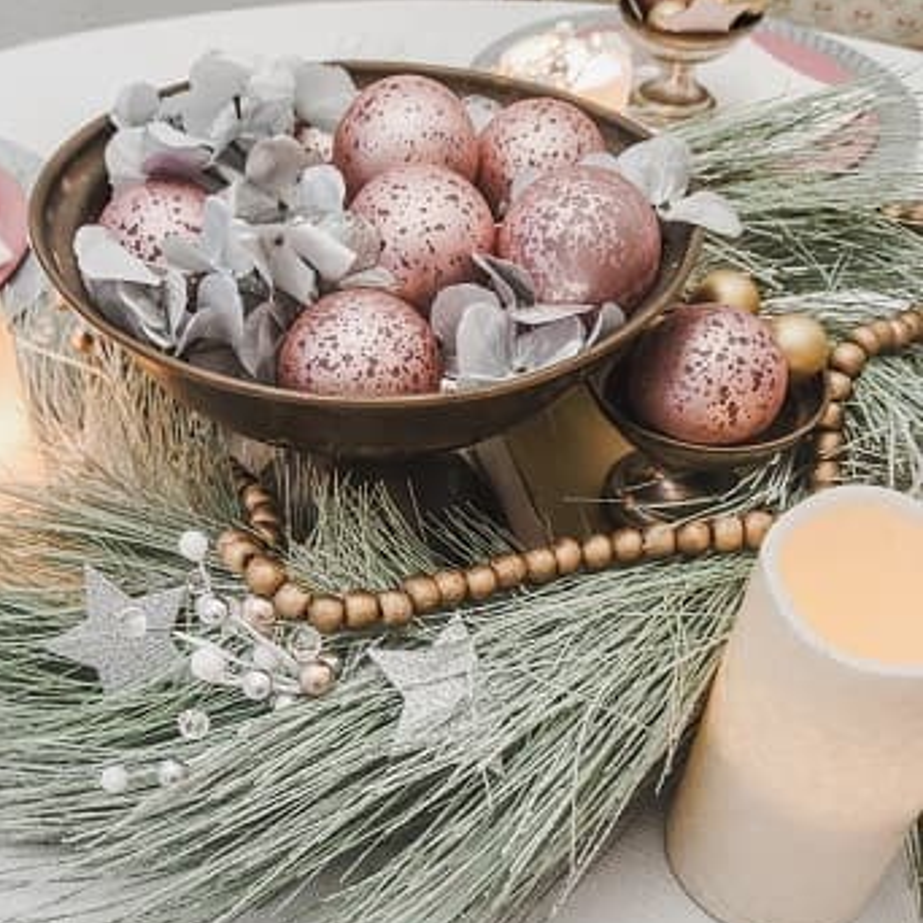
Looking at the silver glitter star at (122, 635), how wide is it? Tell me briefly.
About 2.1 inches across.
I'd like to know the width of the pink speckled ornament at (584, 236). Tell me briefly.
About 2.7 inches, judging by the image.
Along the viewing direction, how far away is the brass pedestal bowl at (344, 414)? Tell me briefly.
About 31.5 inches from the camera.
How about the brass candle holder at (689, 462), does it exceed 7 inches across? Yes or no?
no
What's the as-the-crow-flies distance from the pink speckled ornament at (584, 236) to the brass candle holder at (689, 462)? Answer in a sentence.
It comes to 4.7 inches.
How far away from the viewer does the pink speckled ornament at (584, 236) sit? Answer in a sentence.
I'd estimate 33.1 inches.
